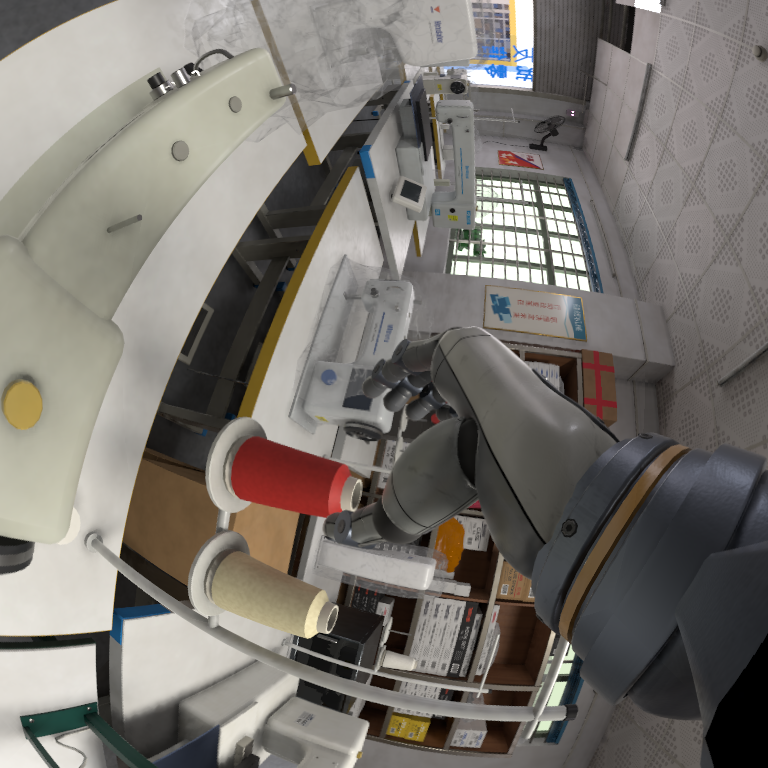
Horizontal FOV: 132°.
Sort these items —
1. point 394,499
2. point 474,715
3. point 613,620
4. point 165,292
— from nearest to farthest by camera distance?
point 613,620 → point 394,499 → point 474,715 → point 165,292

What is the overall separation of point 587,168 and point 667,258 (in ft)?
8.747

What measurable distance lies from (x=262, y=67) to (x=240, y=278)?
59.19 inches

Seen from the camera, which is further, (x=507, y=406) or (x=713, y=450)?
(x=713, y=450)

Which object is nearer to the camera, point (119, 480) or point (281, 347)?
point (119, 480)

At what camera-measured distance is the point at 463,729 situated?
1195 mm

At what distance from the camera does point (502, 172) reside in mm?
3755

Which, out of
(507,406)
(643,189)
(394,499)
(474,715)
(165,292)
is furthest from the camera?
(643,189)

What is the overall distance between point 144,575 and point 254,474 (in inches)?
35.77

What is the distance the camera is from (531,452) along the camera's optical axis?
0.244 feet

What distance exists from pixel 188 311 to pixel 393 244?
124.9cm

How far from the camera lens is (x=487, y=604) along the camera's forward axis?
5.368 ft

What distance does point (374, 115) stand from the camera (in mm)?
2818

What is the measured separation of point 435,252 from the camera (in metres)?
3.201

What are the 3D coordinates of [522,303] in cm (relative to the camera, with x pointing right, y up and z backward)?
(107.0, 62.2, -236.5)

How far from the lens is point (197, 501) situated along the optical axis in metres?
0.608

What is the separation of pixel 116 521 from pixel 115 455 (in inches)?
4.26

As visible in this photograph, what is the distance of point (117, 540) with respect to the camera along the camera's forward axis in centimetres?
36.3

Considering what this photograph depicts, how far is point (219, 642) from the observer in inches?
22.99

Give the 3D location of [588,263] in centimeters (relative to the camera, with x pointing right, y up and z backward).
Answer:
(211.7, 124.8, -283.3)

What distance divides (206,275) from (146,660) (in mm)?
760

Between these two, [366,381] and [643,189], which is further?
[643,189]

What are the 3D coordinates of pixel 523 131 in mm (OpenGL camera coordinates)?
(2227, 4030, -3898)
